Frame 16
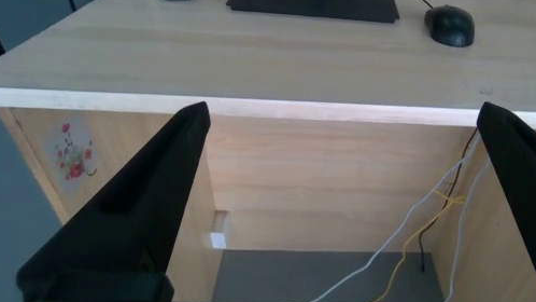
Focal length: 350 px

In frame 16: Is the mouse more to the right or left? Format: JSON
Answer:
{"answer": "right"}
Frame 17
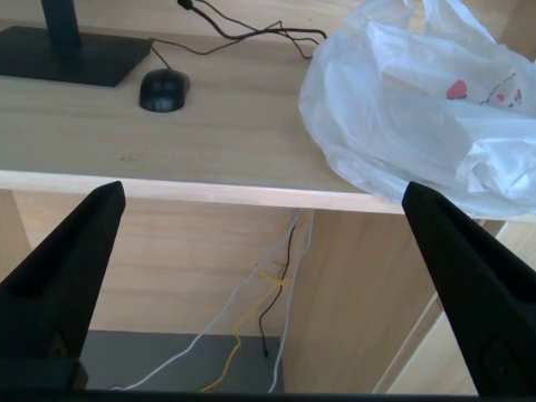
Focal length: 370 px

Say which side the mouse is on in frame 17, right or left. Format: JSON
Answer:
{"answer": "left"}
